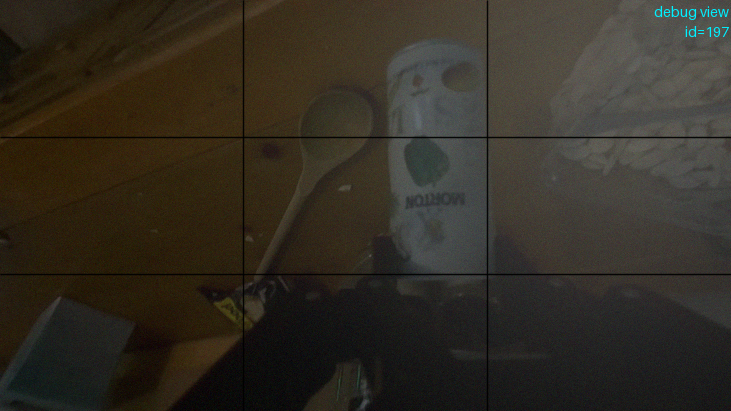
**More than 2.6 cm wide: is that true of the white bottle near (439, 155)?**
Yes

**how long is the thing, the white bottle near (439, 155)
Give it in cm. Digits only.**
8.7

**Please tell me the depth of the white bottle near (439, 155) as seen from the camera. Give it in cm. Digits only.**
15.0

